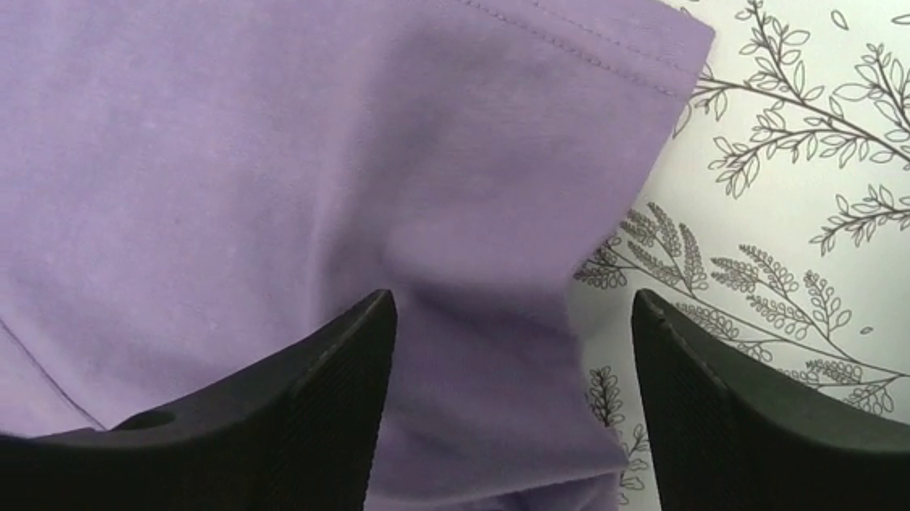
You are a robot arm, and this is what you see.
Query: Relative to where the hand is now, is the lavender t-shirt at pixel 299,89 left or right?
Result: left
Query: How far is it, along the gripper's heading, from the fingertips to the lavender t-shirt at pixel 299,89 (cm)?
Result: 4.0 centimetres
